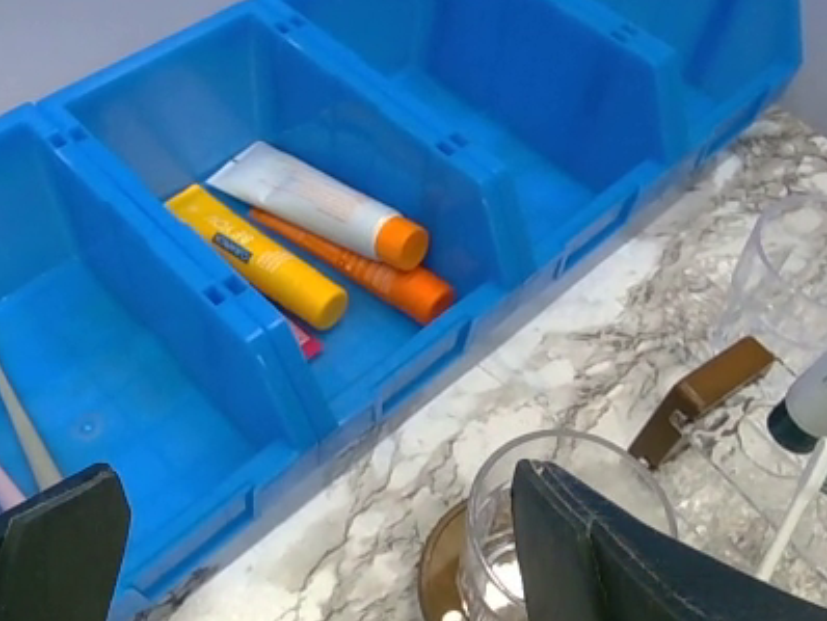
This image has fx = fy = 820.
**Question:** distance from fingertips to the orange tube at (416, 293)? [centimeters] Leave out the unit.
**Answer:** 34.4

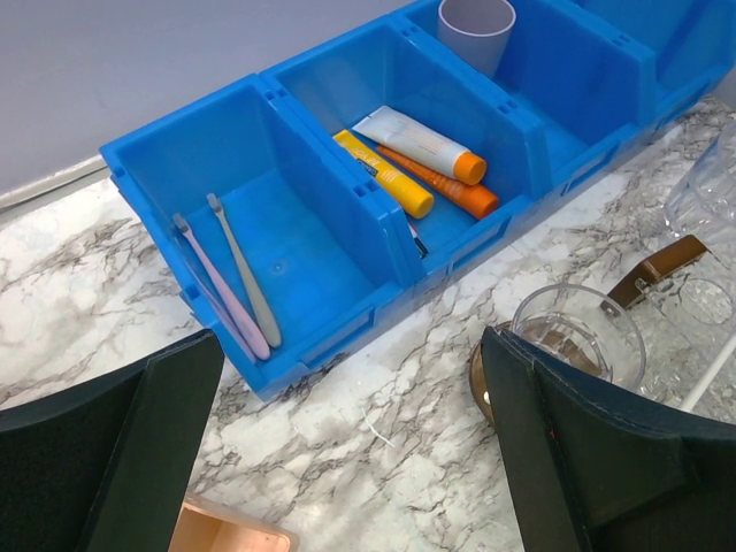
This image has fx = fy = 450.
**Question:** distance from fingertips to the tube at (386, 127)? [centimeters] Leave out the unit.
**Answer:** 39.4

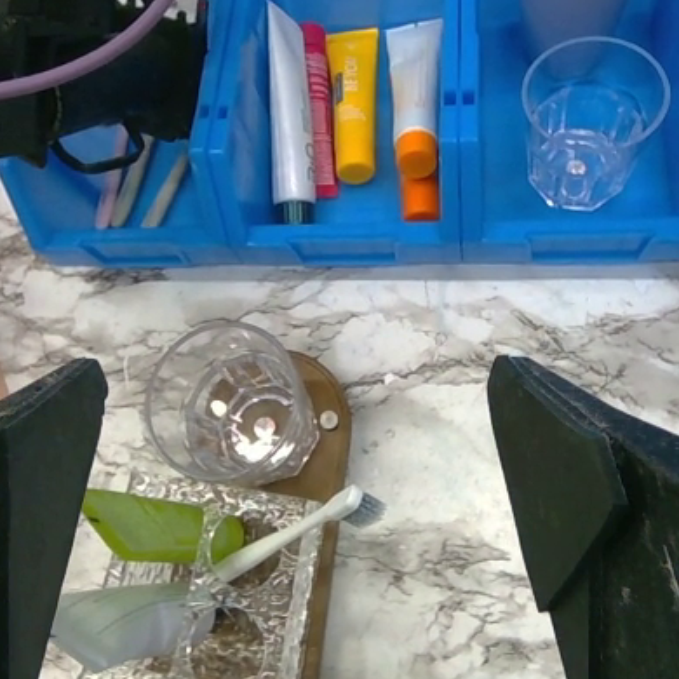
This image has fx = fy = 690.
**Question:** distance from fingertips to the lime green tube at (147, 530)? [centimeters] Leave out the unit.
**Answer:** 18.9

